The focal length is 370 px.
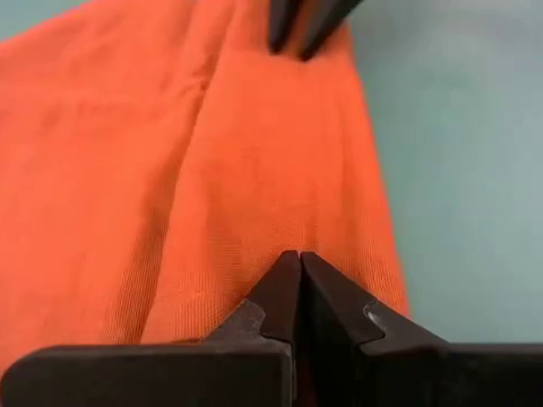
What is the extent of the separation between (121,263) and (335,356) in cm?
9.2

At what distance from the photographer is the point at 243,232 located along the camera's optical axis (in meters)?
0.129

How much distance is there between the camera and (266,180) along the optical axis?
5.58 inches

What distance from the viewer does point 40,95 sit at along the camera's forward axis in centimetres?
17.5

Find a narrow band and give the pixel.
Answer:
(283, 181)

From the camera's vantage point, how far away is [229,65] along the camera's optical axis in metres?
0.173

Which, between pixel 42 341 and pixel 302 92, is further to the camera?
pixel 302 92

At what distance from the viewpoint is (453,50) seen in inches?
7.84

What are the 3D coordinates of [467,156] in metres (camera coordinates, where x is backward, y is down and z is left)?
(-0.150, -0.019, -0.080)

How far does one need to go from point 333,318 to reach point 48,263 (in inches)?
4.66

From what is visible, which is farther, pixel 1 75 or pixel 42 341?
pixel 1 75

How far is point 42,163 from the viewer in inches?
6.28

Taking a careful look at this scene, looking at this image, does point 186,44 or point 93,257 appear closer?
point 93,257

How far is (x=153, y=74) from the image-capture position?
184 millimetres

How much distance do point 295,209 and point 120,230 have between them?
2.67 inches

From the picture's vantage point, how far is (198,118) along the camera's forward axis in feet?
0.527

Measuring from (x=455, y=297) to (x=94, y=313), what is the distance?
119 mm

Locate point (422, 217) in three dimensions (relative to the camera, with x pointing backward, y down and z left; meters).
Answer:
(-0.133, 0.005, -0.054)
